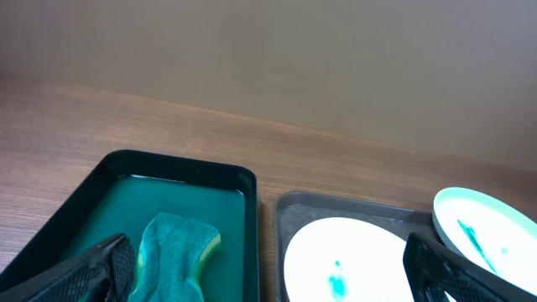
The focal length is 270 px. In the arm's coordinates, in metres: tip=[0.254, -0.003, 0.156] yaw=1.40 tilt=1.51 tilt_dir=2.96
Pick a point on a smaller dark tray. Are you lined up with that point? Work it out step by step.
Smaller dark tray: at (303, 206)
Going straight down, the gripper lands: below the picture
Error right in the picture ≈ 0.084 m
Error up in the picture ≈ 0.230 m
Picture right, in the arm's axes = (cos(yaw), sin(yaw)) = (cos(1.40), sin(1.40)) = (0.170, 0.985)
Picture up, in the arm's axes = (-sin(yaw), cos(yaw)) = (-0.985, 0.170)
Move = error right · picture right + error up · picture up = 0.084 · (0.170, 0.985) + 0.230 · (-0.985, 0.170) = (-0.212, 0.122) m
New position = tip + move = (0.254, -0.003) + (-0.212, 0.122) = (0.042, 0.119) m
Length of the move = √((-0.212)² + 0.122²) = 0.245 m
Lined up (within 0.02 m)? 0.245 ≥ 0.02, so no
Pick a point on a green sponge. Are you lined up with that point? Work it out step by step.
Green sponge: at (179, 239)
Going straight down, the gripper lands: below the picture
Error right in the picture ≈ -0.055 m
Error up in the picture ≈ 0.113 m
Picture right, in the arm's axes = (cos(yaw), sin(yaw)) = (cos(1.40), sin(1.40)) = (0.170, 0.985)
Picture up, in the arm's axes = (-sin(yaw), cos(yaw)) = (-0.985, 0.170)
Move = error right · picture right + error up · picture up = -0.055 · (0.170, 0.985) + 0.113 · (-0.985, 0.170) = (-0.121, -0.035) m
New position = tip + move = (0.254, -0.003) + (-0.121, -0.035) = (0.133, -0.038) m
Length of the move = √((-0.121)² + (-0.035)²) = 0.126 m
Lined up (within 0.02 m)? 0.126 ≥ 0.02, so no
